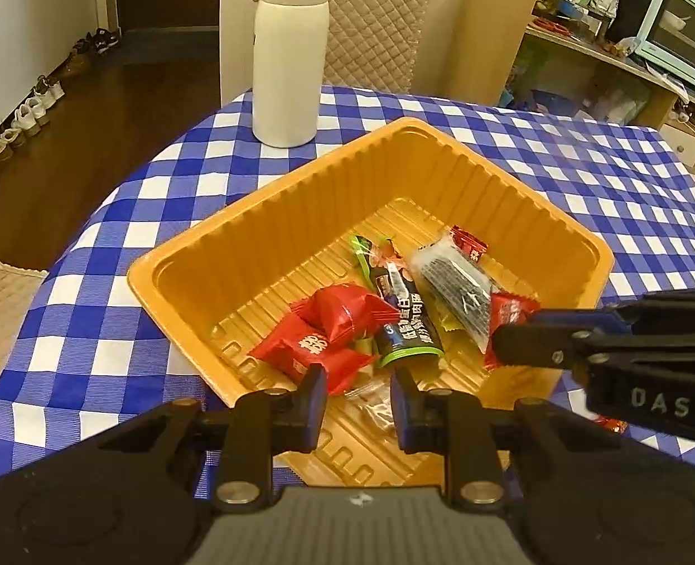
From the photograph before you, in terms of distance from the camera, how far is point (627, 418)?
0.341ft

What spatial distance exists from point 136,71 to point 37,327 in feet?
7.659

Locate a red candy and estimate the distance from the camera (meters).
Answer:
(510, 312), 0.178 meters

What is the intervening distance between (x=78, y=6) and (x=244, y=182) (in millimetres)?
2673

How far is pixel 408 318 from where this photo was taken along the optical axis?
27.2 cm

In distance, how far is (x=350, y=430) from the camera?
0.236 meters

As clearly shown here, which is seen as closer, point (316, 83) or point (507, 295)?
point (507, 295)

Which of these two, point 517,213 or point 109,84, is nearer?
point 517,213

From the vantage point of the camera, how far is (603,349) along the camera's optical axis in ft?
0.411

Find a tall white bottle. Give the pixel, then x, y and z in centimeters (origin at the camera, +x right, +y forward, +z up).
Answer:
[287, 47], at (-5.3, 31.7, 20.2)

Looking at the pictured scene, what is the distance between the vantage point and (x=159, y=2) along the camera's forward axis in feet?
7.010

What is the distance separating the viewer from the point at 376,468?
0.224 m

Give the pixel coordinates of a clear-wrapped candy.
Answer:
[371,400]

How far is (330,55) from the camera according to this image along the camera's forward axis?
1015mm

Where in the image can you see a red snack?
(610, 423)

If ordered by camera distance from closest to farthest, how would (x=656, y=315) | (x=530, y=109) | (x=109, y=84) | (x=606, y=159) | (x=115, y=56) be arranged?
(x=656, y=315)
(x=606, y=159)
(x=530, y=109)
(x=109, y=84)
(x=115, y=56)

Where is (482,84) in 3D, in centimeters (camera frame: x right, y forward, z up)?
(35.7, 98.0, 52.8)

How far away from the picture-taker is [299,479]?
21.3 cm

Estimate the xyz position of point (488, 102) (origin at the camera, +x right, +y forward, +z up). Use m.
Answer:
(0.361, 0.959, 0.462)

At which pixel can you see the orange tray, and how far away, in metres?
(281, 231), 0.279 metres

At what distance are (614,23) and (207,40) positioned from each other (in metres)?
2.316

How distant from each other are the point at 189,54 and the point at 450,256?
97.56 inches
